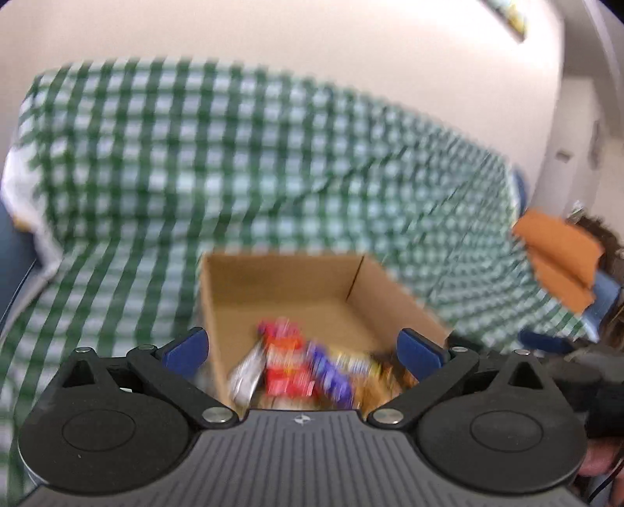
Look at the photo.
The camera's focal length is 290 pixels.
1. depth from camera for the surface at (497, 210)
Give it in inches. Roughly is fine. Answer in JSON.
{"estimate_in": 41}
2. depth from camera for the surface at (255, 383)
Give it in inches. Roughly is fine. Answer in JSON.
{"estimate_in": 13}
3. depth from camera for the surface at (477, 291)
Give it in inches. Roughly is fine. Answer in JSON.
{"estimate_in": 30}
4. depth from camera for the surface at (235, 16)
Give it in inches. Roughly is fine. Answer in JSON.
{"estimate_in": 21}
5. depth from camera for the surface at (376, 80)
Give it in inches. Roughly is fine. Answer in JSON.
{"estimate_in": 30}
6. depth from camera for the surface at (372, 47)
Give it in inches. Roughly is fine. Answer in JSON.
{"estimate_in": 28}
